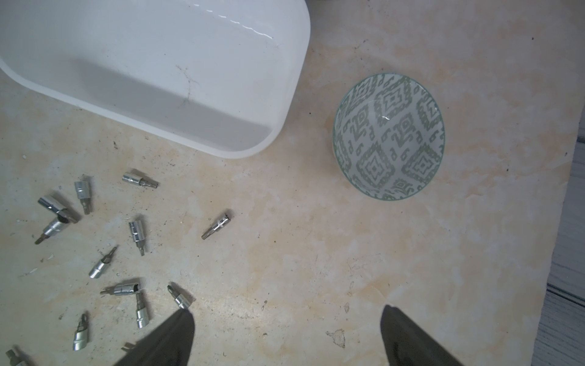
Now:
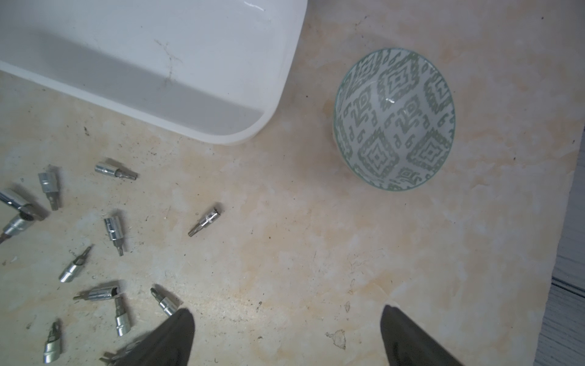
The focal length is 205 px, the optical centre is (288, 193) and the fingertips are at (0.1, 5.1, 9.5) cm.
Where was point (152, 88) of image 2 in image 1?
[173, 107]
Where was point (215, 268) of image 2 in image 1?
[225, 268]
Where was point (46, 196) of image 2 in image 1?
[80, 202]
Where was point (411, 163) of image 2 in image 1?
[405, 175]
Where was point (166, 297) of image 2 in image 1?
[181, 294]
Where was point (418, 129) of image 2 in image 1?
[412, 143]
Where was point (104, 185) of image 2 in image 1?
[129, 192]
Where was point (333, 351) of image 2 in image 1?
[333, 349]
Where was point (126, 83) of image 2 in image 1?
[150, 103]
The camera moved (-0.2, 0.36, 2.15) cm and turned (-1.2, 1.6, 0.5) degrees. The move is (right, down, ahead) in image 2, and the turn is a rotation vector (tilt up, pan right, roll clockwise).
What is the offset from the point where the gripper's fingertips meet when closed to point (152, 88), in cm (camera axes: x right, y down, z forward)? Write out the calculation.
Match in image 1: (173, 107)
Lens distortion: small
Corrected for the turn = (173, 107) rotated by (1.2, -1.6, -0.5) degrees = (163, 101)
Parallax in y = 101 - 88 = 13 px
Pixels from centre = 101 - 193 = -92 px
Depth = (focal length * move down - pixels from centre * move ahead) / parallax = (205 * 0.36 - (-92) * 2.15) / 13 = (73.8 - (-197.8)) / 13 = 271.6 / 13 = 20.9 cm
Right of the camera: about -13.8 cm
Down from the camera: about -10.0 cm
From the fingertips = (right, down, depth) - fingertips = (-13.8, -10.0, 20.9) - (0.1, 5.1, 9.5) = (-13.9, -15.1, 11.4) cm
Would closing now pinch that exact spot? no
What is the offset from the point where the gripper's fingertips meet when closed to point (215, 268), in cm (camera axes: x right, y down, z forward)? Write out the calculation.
Match in image 1: (225, 268)
Lens distortion: small
Corrected for the turn = (225, 268) rotated by (1.2, -1.6, -0.5) degrees = (220, 264)
Parallax in x = 220 - 215 = 5 px, too small to triangulate
Estimated depth: about 21.9 cm
Right of the camera: about -7.8 cm
Down from the camera: about 7.4 cm
From the fingertips = (right, down, depth) - fingertips = (-7.8, 7.4, 21.9) - (0.1, 5.1, 9.5) = (-7.9, 2.3, 12.4) cm
Would closing now pinch that exact spot? no
